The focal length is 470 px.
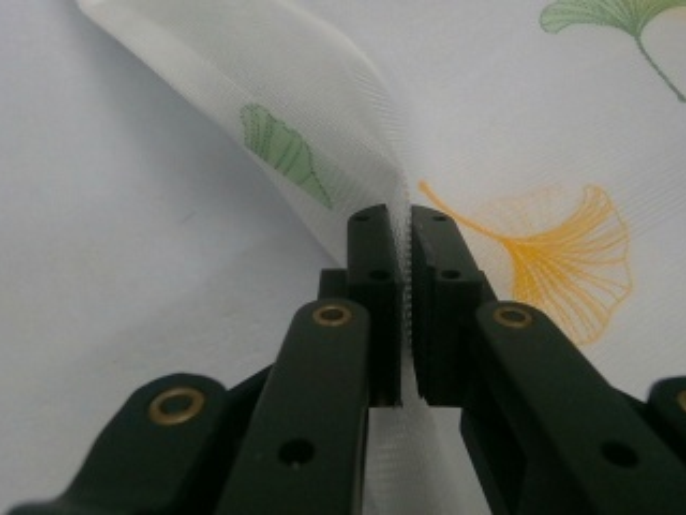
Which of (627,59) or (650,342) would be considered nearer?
(650,342)

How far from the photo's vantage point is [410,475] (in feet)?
0.298

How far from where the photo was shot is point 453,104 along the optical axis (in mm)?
147

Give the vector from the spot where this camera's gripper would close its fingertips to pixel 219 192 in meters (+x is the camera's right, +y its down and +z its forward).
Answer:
(-0.045, -0.014, 0.028)

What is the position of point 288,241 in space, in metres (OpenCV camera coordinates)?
(-0.014, -0.004, 0.124)

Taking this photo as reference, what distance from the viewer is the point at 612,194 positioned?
0.134 m

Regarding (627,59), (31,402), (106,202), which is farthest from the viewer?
(627,59)

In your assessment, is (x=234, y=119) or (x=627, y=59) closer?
(x=234, y=119)

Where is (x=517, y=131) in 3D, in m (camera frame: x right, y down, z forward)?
(0.055, -0.039, 0.143)

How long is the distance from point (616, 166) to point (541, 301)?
5.3cm

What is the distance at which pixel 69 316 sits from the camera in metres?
0.120

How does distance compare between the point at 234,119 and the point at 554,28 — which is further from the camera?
the point at 554,28

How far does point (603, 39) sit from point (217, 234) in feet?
0.484

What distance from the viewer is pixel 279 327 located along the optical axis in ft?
0.388

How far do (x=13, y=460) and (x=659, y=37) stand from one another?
0.751 ft

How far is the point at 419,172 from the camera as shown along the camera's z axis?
136 millimetres

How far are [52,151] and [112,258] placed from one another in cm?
4.2

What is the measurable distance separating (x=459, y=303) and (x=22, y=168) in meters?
0.132

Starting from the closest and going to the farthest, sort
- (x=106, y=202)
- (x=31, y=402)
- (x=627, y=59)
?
(x=31, y=402) < (x=106, y=202) < (x=627, y=59)

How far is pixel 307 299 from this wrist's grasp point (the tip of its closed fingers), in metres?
0.028

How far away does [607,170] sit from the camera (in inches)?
5.38

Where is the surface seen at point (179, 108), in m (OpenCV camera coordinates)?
(-0.051, -0.047, 0.148)

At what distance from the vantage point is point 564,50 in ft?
0.514

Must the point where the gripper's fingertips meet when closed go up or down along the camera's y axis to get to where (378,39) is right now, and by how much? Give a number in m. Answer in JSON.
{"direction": "up", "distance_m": 0.070}

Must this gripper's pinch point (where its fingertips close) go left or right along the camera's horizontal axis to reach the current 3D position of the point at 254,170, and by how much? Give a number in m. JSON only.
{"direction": "left", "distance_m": 0.035}

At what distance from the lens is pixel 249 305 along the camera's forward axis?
0.121m

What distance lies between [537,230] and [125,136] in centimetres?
12.5
